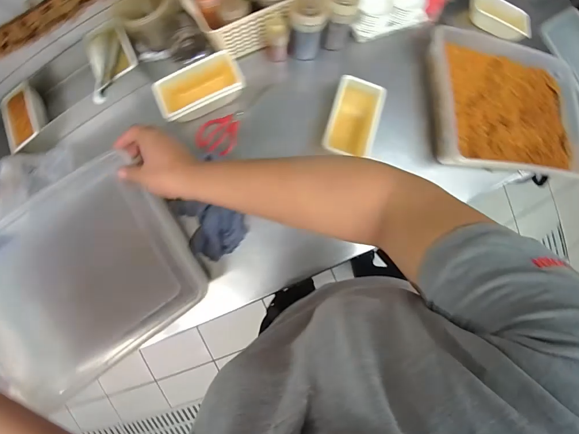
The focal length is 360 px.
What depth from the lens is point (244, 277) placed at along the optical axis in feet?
2.10

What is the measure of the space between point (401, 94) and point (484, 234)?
53.5cm

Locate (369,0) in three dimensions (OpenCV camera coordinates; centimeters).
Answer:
(15.0, -39.6, 54.7)

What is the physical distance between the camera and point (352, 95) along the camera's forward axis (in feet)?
2.02

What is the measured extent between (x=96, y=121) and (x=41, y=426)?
606 millimetres

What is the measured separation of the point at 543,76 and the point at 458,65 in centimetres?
22.8

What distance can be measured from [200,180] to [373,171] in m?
0.18

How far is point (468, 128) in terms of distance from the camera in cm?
61.8

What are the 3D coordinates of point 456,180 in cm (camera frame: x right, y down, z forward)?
(33.1, -7.6, 64.6)

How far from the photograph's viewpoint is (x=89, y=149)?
2.238 feet

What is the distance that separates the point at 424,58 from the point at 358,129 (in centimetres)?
21.5

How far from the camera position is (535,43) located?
66.0 cm

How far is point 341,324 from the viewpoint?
25.6 cm

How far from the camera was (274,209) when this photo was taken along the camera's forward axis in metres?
0.35

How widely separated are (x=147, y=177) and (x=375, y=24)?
1.635 feet

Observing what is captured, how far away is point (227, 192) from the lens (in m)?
0.36

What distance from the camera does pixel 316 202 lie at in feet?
1.09

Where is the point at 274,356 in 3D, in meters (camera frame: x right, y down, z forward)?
(-0.012, 0.122, 0.294)
